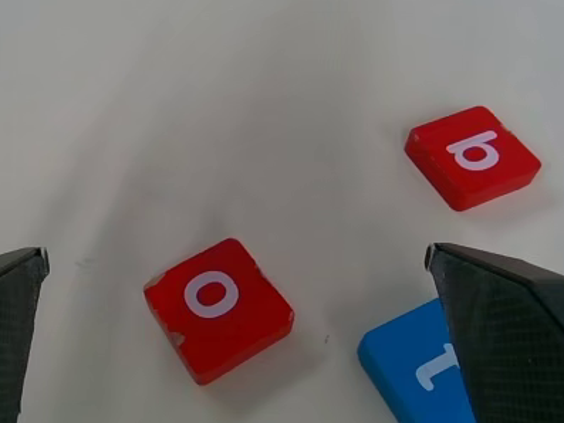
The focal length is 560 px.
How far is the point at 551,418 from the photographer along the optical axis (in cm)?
7.3

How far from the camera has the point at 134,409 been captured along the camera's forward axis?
0.142 m

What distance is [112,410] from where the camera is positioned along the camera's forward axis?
0.463 feet

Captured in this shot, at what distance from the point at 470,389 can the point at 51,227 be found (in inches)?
5.40

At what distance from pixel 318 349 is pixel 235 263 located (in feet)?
0.109

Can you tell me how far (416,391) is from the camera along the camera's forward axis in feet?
0.456

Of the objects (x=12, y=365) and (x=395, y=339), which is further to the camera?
(x=395, y=339)

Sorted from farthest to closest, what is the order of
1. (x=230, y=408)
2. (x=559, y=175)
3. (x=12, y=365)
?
(x=559, y=175) → (x=230, y=408) → (x=12, y=365)

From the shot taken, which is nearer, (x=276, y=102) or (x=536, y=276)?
(x=536, y=276)

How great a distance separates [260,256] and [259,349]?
3.4 cm

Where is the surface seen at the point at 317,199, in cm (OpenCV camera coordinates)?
(1.1, -0.4, 18.8)

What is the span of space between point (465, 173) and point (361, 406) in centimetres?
8.2

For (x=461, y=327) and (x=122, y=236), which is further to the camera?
(x=122, y=236)

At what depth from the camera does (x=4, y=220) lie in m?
0.178

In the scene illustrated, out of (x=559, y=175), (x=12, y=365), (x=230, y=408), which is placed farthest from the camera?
(x=559, y=175)

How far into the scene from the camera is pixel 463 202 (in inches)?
7.20

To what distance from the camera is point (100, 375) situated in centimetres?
14.7

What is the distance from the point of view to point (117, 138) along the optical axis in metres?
0.204

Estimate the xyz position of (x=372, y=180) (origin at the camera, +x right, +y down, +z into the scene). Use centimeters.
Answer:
(3.0, -1.0, 19.4)

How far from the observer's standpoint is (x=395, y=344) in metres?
0.146

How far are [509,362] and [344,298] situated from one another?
8.5 centimetres

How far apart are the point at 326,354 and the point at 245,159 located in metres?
0.077

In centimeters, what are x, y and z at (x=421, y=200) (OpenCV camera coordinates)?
(4.5, -0.3, 18.9)
